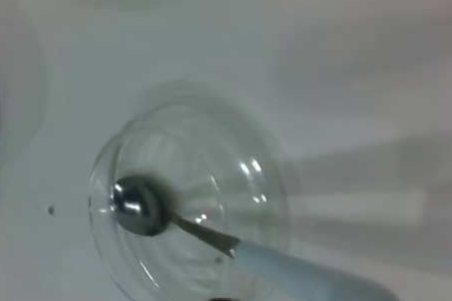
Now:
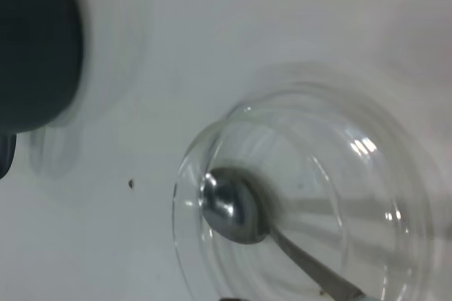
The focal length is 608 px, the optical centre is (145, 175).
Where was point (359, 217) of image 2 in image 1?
[234, 192]
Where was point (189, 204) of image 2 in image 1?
[103, 211]
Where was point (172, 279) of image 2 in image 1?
[100, 284]
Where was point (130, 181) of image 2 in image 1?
[49, 208]
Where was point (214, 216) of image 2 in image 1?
[125, 215]
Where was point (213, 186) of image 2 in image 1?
[120, 191]
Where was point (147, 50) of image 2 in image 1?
[48, 92]
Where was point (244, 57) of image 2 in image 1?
[128, 85]
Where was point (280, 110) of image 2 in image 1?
[162, 122]
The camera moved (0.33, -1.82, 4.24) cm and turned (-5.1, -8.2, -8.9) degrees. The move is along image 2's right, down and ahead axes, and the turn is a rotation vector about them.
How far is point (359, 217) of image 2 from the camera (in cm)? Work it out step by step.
In image 1: (234, 192)
Lens distortion: small
Without the rotation = (234, 192) rotated by (5.1, 8.2, 8.9) degrees = (326, 159)
Shift in y = 159 - 217 = -58 px
Pixels from centre = 159 - 175 = -16 px
Depth = (focal length · move down - pixels from centre · move ahead) / shift = (608 · (-1.82) - (-16) · 4.24) / (-58) = (-1106.56 - (-67.84)) / (-58) = -1038.72 / (-58) = 17.9 cm
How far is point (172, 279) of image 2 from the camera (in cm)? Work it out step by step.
In image 1: (100, 284)
Lens distortion: small
Without the rotation = (100, 284) rotated by (5.1, 8.2, 8.9) degrees = (175, 227)
Shift in y = 227 - 279 = -52 px
Pixels from centre = 227 - 175 = 52 px
Depth = (focal length · move down - pixels from centre · move ahead) / shift = (608 · (-1.82) - 52 · 4.24) / (-52) = (-1106.56 - 220.48) / (-52) = -1327.04 / (-52) = 25.5 cm
